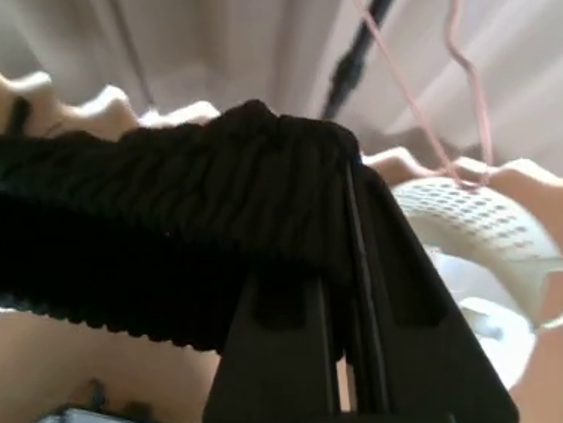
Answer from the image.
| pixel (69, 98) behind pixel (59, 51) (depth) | 166 mm |
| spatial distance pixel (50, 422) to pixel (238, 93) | 809 mm |
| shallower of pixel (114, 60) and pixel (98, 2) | Pixel (98, 2) |
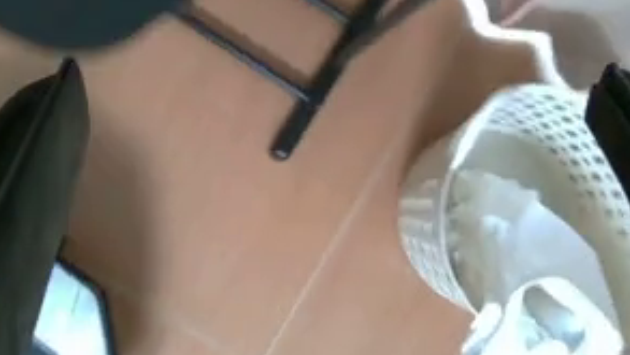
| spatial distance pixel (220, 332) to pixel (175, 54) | 500 mm |
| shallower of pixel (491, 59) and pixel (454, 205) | Pixel (454, 205) |
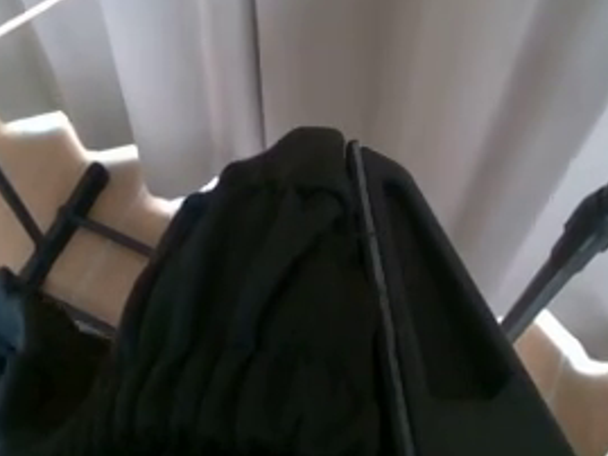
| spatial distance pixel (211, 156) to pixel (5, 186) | 356 mm |
